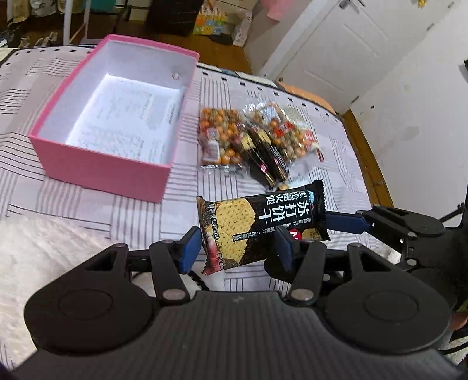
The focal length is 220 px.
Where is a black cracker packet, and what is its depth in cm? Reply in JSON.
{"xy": [237, 229], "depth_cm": 14.8}
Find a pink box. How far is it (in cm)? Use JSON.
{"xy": [106, 132], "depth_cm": 33.3}
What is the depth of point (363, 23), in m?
0.99
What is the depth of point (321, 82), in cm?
150.3
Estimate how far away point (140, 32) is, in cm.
117.9
